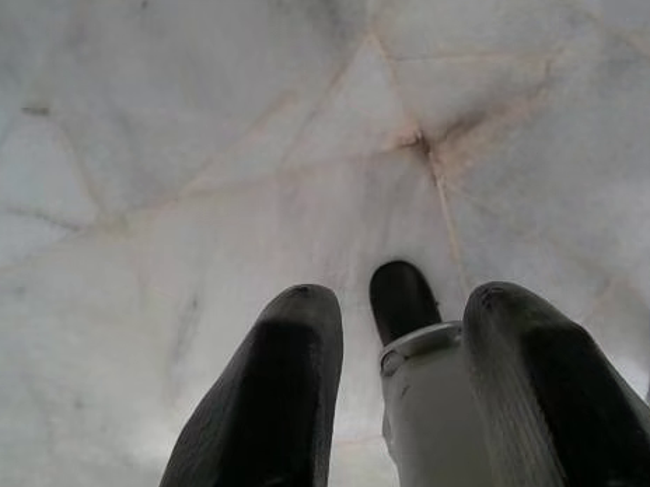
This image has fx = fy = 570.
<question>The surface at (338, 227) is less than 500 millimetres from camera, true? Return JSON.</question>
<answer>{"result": false}</answer>
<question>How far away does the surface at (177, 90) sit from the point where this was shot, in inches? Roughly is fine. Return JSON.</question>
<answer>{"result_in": 27}</answer>
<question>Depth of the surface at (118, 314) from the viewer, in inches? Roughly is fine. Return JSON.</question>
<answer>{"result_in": 28}</answer>
